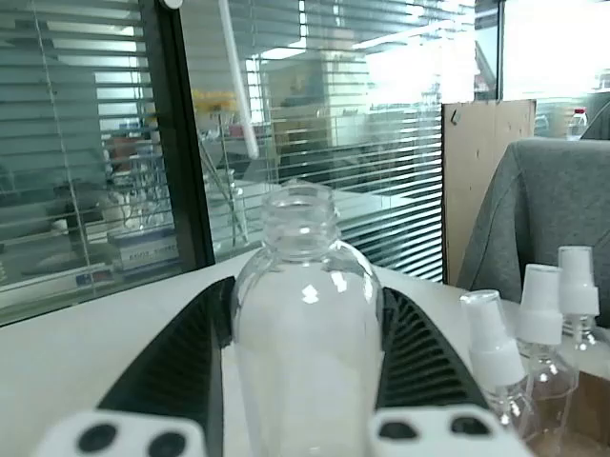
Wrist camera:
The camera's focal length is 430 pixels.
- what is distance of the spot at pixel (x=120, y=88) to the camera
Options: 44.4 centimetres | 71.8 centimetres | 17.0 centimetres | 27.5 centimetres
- 71.8 centimetres
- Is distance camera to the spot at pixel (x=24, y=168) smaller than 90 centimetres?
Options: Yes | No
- Yes
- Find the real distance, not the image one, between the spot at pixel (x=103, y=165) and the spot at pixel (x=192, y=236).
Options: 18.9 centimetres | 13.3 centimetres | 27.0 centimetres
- 18.9 centimetres
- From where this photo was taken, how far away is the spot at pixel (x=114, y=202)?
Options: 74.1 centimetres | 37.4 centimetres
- 74.1 centimetres
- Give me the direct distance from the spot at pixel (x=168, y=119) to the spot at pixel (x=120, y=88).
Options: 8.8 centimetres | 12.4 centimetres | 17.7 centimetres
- 8.8 centimetres
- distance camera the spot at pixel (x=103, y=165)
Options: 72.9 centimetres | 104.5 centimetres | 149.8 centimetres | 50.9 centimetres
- 72.9 centimetres
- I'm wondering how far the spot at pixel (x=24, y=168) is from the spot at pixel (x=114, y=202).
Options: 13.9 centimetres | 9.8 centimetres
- 13.9 centimetres
